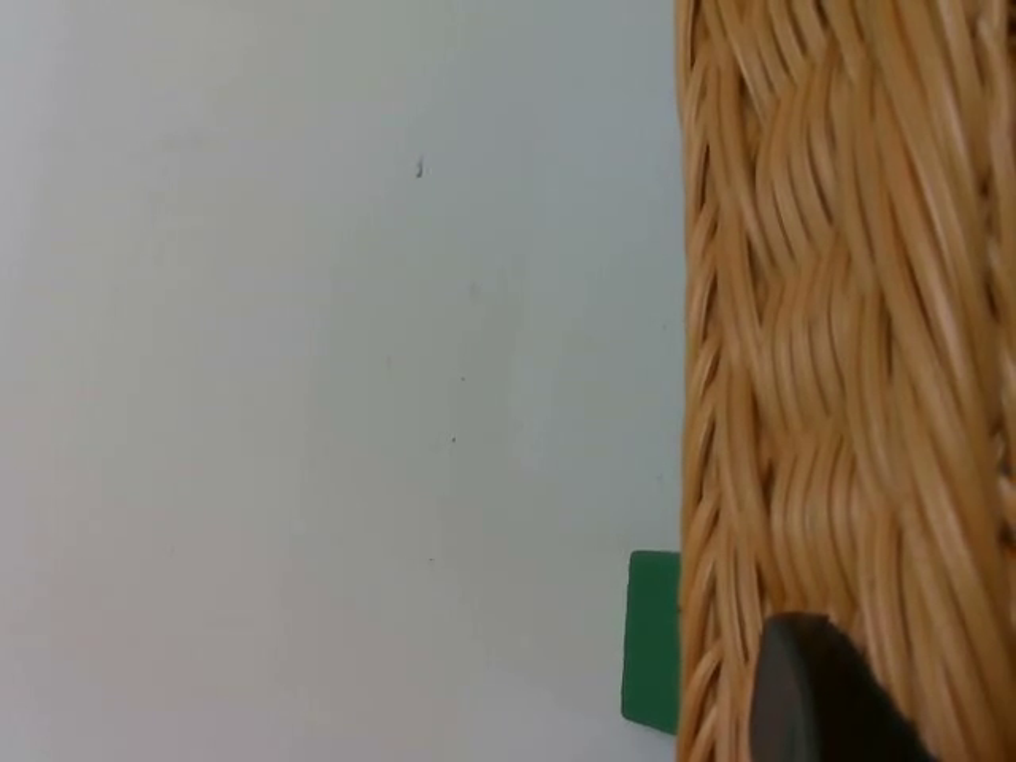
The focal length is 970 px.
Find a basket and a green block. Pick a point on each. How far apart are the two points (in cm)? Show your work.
Basket: pixel (802, 199), depth ~ 11.6 cm
Green block: pixel (651, 681), depth ~ 26.7 cm
Offset across the image ~ 10.1 cm
Depth offset = 26.7 - 11.6 = 15.1 cm
Straight-line distance = sqrt(offset across the image**2 + depth offset**2) = sqrt(10.1**2 + 15.1**2) = 18.2 cm
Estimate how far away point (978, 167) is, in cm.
10.6
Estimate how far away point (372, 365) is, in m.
0.274
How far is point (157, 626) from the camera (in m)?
0.237
